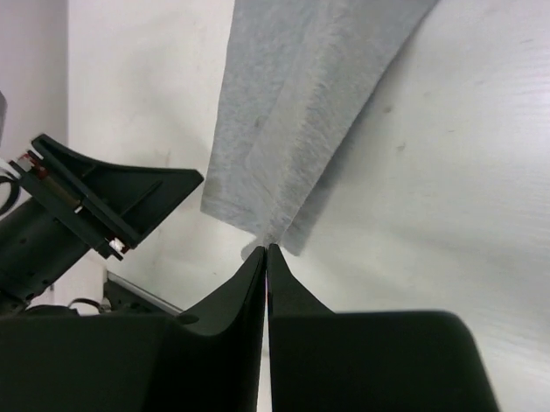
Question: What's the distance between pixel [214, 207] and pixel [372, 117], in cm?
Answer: 17.5 centimetres

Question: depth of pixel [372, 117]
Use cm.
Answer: 23.0 centimetres

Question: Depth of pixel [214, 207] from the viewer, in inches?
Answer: 13.3 inches

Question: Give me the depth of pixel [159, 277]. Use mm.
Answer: 407 millimetres

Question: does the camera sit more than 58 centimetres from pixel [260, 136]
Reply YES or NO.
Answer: NO

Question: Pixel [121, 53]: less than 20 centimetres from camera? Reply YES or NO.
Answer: NO

